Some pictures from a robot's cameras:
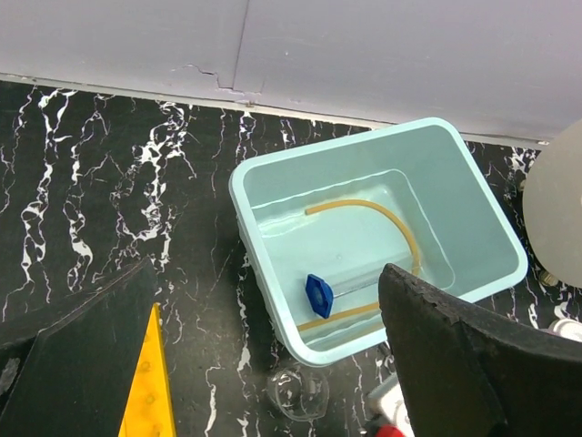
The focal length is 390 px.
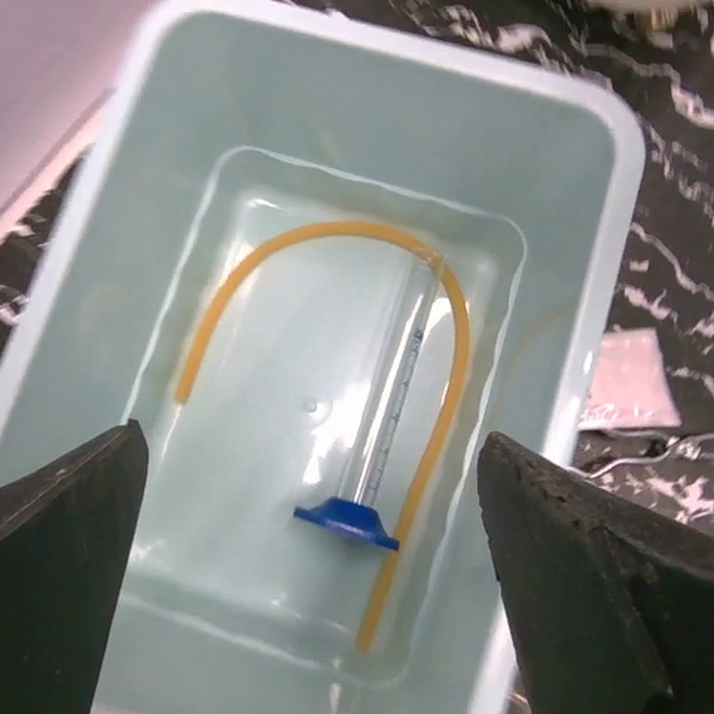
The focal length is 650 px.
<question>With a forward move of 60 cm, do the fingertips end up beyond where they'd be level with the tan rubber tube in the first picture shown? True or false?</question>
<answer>true</answer>
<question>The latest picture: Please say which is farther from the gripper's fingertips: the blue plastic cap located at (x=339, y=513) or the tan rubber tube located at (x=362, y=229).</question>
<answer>tan rubber tube</answer>
